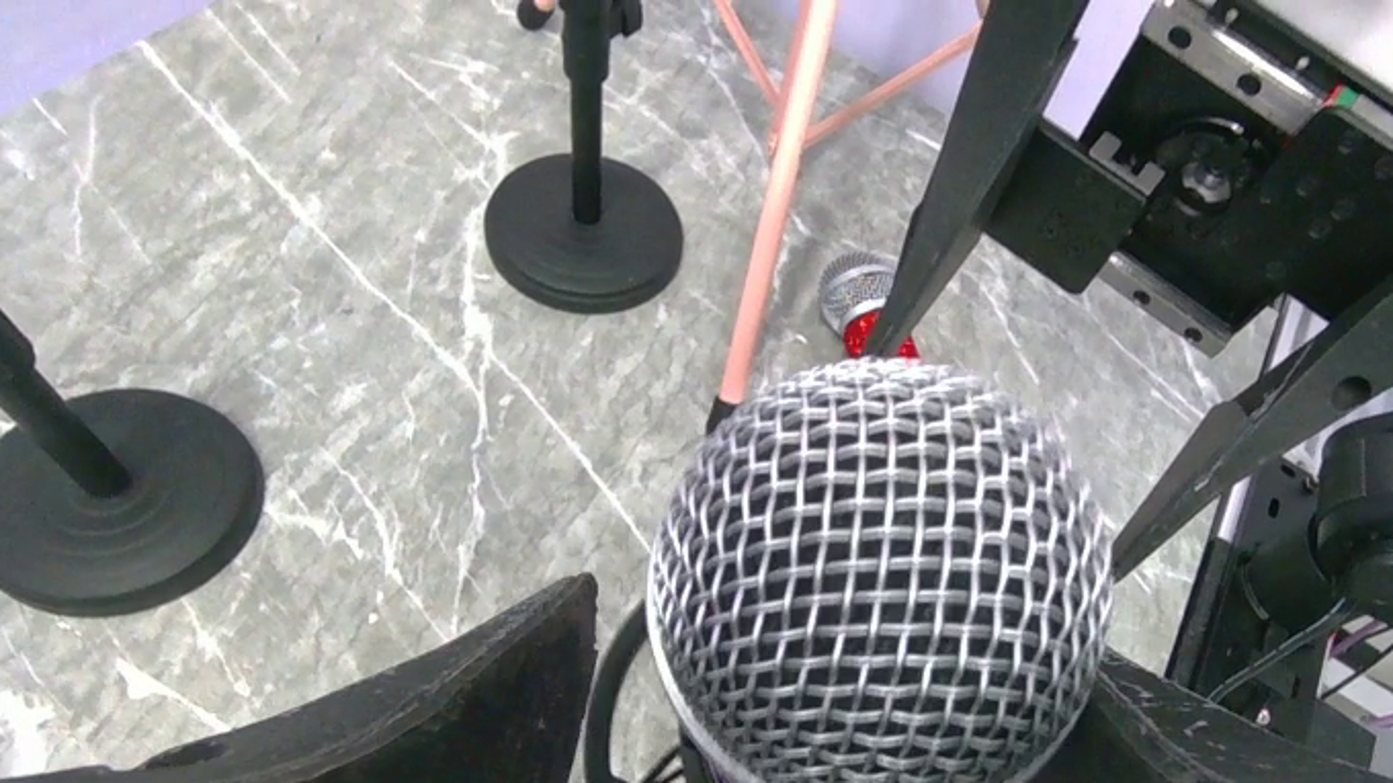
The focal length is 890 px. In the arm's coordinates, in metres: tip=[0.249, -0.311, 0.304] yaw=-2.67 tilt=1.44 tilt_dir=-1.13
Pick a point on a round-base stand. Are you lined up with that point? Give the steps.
Round-base stand: pixel (89, 554)
Spot straight below the gripper: (795, 601)
Error right in the image ≈ -0.258 m
Error up in the image ≈ 0.107 m
Image right, in the arm's axes = (cos(yaw), sin(yaw)) = (cos(-2.67), sin(-2.67)) = (-0.891, -0.454)
Image up, in the arm's axes = (-sin(yaw), cos(yaw)) = (0.454, -0.891)
Move = error right × image right + error up × image up = -0.258 × (-0.891, -0.454) + 0.107 × (0.454, -0.891) = (0.278, 0.022) m
Goal = tip + move = (0.249, -0.311) + (0.278, 0.022) = (0.527, -0.289) m
Distance to move = √(0.278² + 0.022²) = 0.279 m
Lined up (within 0.02 m)? 0.279 ≥ 0.02, so no
